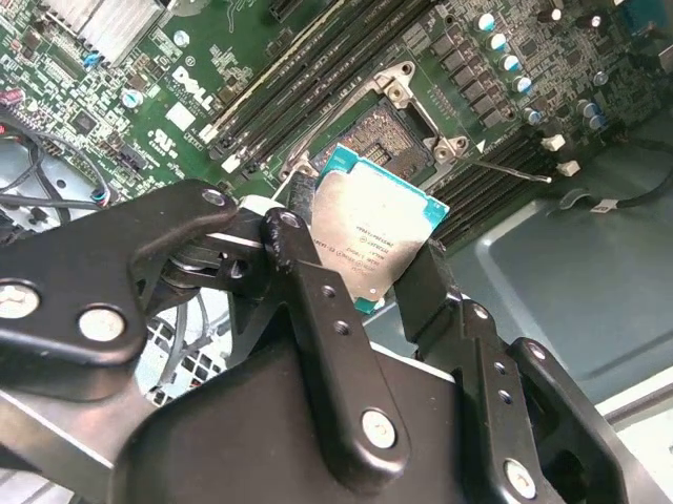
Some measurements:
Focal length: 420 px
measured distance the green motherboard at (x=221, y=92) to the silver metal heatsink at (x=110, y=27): 62 mm.
